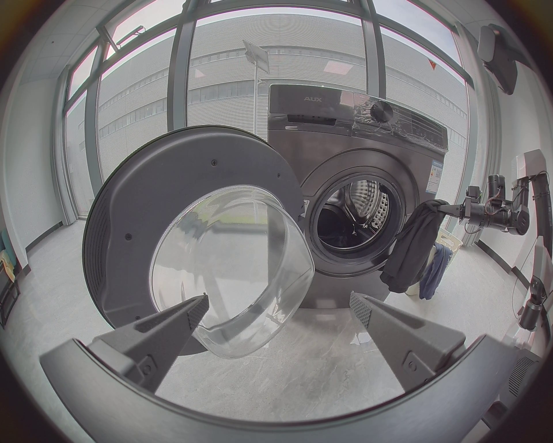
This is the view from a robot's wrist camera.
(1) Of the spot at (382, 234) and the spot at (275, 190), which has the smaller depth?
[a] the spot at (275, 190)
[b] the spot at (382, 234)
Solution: a
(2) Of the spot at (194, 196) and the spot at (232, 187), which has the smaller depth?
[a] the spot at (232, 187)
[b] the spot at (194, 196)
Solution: b
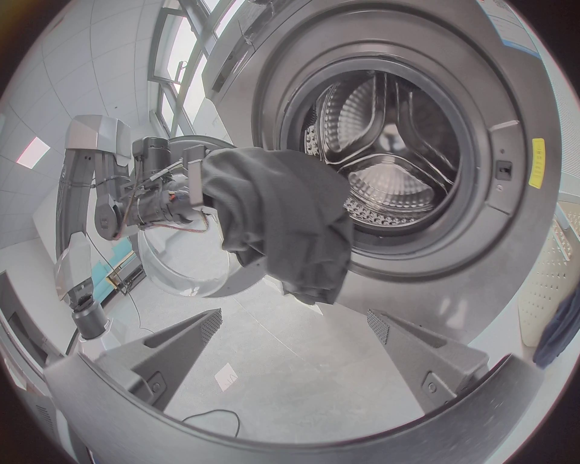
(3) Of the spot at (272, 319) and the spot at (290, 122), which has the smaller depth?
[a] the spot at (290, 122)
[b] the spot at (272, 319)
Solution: a
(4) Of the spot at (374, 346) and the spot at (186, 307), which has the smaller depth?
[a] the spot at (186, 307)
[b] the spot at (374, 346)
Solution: b
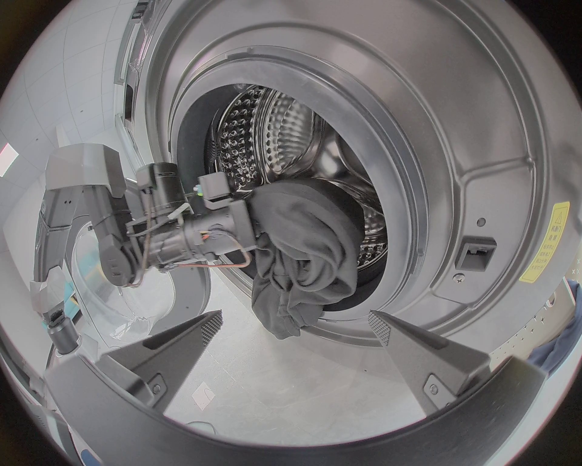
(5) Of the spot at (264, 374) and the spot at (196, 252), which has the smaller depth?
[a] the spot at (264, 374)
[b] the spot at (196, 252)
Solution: b
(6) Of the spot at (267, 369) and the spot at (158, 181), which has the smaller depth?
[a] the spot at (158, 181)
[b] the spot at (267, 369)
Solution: a
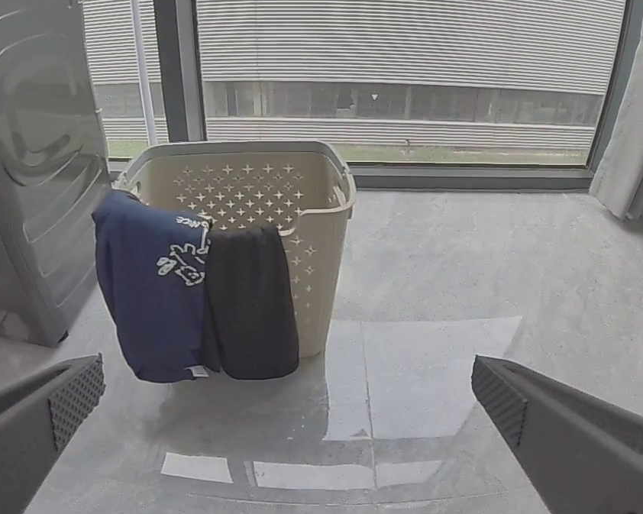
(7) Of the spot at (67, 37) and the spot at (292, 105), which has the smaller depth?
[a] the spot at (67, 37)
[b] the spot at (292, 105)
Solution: a
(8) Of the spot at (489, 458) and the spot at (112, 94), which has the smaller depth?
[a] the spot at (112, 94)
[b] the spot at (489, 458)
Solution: b
